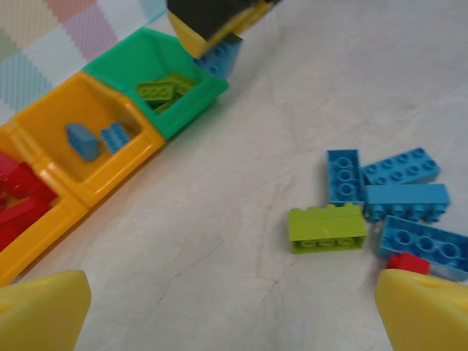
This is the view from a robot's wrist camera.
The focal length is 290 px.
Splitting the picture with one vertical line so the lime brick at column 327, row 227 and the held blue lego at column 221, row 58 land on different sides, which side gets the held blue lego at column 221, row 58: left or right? Left
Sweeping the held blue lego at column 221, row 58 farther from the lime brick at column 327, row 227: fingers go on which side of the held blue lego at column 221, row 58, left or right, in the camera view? Right
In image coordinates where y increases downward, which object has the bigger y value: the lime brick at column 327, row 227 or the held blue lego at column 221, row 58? The lime brick
